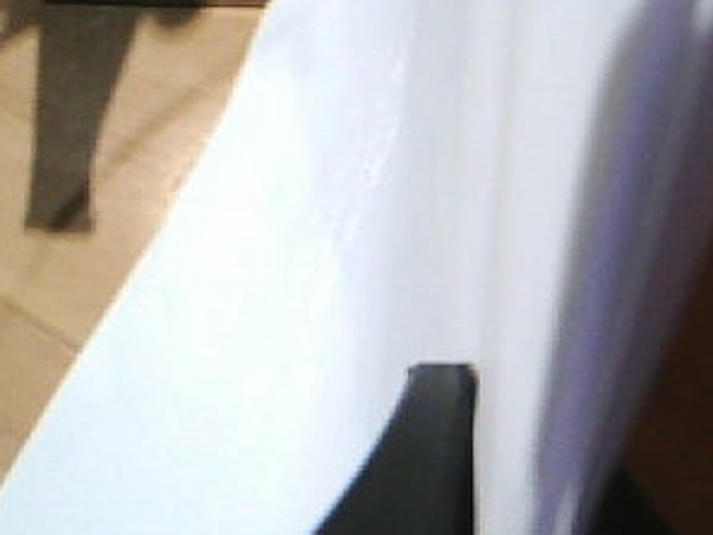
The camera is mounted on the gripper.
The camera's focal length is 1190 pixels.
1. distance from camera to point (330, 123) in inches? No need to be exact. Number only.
10
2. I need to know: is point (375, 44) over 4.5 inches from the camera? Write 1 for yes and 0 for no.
1
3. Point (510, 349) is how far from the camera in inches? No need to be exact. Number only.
5
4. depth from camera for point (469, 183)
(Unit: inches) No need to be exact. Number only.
8
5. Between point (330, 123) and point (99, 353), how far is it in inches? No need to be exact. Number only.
3
